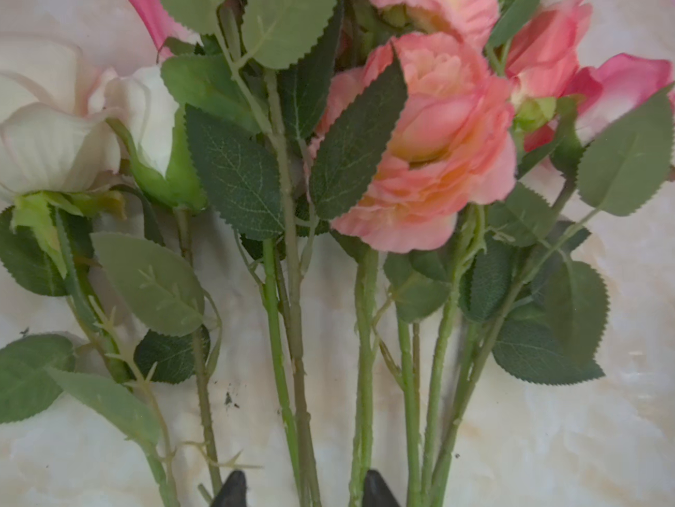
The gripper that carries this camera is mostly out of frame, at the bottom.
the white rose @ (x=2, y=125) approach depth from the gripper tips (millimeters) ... 68
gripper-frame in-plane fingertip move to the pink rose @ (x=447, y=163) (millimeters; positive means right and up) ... (47, 72)
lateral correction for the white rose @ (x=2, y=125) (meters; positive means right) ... -0.10
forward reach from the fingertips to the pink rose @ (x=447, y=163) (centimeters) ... 5
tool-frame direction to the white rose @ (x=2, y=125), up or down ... up
